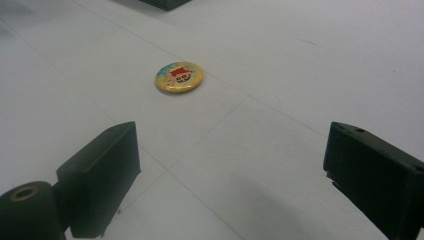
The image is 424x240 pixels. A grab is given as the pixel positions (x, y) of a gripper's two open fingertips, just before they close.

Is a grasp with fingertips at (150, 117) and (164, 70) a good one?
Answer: No

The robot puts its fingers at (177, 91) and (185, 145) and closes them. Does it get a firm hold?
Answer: No

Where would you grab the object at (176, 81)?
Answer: [[144, 85], [214, 73]]

